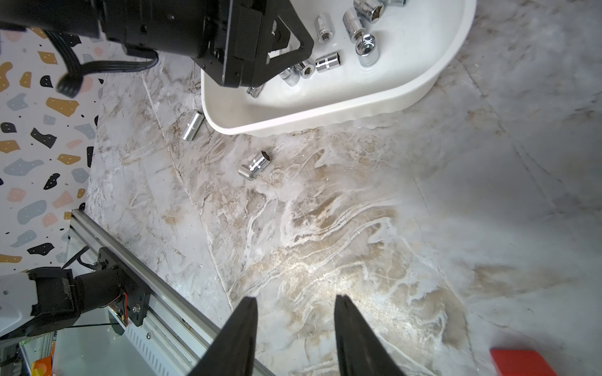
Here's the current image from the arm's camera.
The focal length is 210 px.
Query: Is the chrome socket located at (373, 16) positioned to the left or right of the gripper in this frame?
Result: right
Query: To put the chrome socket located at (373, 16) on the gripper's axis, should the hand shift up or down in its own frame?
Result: up
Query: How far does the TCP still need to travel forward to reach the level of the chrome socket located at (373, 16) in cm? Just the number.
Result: 19.1
